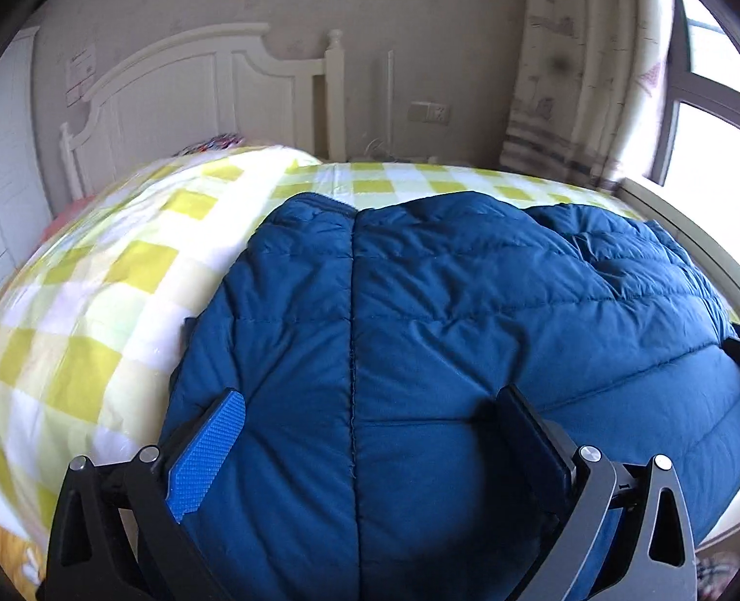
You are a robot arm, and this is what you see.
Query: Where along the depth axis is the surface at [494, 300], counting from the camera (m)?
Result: 0.132
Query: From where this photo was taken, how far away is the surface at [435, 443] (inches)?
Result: 3.7
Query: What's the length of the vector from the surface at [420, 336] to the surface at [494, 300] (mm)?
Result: 41
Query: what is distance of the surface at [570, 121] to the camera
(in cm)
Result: 65.9
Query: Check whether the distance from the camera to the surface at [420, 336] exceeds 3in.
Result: yes
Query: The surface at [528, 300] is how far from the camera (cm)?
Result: 13.0
